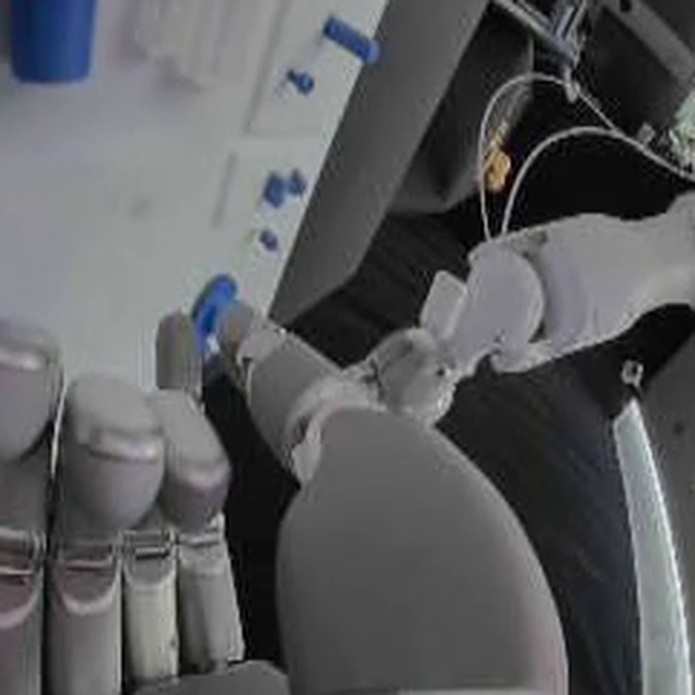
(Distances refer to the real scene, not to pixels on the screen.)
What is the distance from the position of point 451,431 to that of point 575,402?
1.697 metres

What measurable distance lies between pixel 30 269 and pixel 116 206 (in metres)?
0.059

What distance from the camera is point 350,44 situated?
0.865 feet

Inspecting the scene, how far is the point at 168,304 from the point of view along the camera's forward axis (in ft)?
0.968

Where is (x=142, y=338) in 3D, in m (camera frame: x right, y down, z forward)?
(-0.163, -0.010, 0.284)

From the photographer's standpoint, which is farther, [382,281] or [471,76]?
[382,281]

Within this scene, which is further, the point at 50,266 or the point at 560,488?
the point at 560,488

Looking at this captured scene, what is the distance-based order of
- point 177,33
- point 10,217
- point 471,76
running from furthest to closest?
point 471,76
point 177,33
point 10,217

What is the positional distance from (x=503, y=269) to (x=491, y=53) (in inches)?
48.50

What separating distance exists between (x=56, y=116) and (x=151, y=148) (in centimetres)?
6.6

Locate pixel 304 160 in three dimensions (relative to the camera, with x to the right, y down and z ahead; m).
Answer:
(-0.036, -0.148, 0.372)

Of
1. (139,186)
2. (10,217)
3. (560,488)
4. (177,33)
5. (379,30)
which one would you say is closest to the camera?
(10,217)

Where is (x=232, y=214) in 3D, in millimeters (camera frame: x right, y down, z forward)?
(-91, -90, 309)

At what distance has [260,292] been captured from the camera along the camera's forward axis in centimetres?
46.1

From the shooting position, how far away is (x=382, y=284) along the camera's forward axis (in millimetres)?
1943

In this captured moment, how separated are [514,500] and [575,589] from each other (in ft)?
1.390

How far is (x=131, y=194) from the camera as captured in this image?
7.83 inches

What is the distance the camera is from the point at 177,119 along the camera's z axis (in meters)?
0.203

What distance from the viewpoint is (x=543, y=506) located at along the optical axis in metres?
1.598

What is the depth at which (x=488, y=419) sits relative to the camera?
173.8 cm

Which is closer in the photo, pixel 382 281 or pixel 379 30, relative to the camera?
pixel 379 30

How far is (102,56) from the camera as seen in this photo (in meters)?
0.138

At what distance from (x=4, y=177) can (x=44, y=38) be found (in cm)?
6.1
